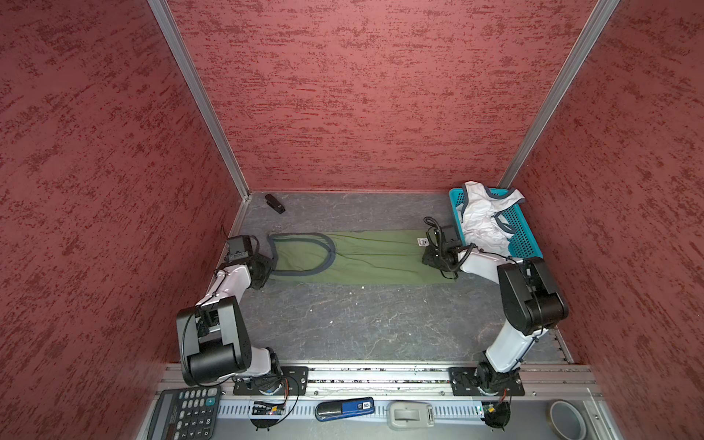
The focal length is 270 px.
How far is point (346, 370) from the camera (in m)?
0.784
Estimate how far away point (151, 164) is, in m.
0.715
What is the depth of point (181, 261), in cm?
82.9
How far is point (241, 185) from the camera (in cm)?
121.9
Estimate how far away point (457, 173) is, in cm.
119.1
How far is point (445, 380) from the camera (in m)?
0.767
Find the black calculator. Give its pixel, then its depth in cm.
(179, 411), 68.4 cm
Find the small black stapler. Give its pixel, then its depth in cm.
(270, 200), 117.1 cm
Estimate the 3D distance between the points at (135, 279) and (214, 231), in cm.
38.4
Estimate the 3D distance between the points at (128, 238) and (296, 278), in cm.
47.3
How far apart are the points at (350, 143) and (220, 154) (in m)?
0.526
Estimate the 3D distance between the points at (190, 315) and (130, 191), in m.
0.414
